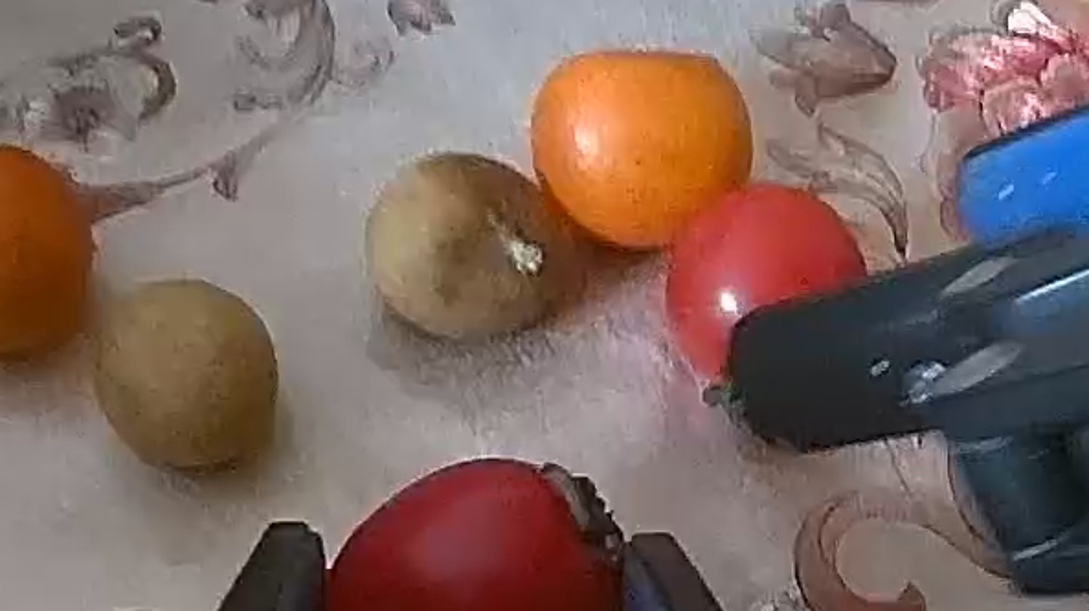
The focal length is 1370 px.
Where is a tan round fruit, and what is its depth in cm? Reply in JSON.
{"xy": [186, 375], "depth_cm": 17.7}
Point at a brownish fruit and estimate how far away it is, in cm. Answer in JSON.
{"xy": [461, 246], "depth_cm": 19.0}
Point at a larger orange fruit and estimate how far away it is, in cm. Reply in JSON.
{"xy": [641, 145], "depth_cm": 19.5}
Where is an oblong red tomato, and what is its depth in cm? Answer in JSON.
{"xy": [471, 580], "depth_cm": 13.9}
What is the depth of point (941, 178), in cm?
21.9
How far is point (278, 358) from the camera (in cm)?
20.0
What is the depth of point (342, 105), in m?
0.236
